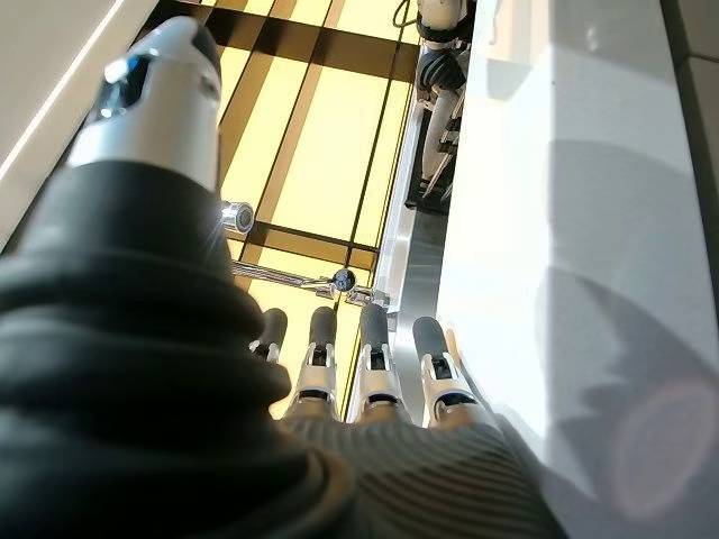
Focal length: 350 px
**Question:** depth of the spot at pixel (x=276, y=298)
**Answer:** approximately 73.7 cm

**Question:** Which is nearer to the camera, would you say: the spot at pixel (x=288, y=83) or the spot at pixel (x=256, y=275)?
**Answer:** the spot at pixel (x=256, y=275)

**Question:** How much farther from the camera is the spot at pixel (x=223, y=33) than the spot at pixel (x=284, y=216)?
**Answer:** approximately 23.2 cm

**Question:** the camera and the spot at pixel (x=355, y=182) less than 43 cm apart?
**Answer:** no

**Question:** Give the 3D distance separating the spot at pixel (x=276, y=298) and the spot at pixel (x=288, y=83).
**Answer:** approximately 60.0 cm

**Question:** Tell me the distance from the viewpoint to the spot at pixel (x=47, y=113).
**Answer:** approximately 75.0 cm

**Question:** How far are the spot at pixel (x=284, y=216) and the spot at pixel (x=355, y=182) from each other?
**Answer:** approximately 18.9 cm

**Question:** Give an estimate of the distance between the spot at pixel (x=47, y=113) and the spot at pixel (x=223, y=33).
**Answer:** approximately 52.3 cm

